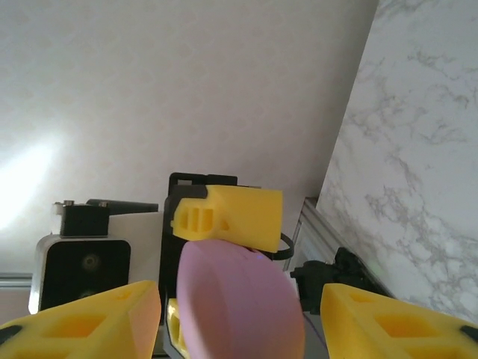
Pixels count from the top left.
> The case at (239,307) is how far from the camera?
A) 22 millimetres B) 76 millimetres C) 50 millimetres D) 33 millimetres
B)
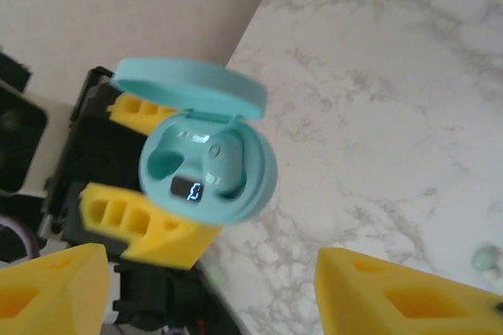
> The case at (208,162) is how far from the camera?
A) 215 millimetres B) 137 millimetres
B)
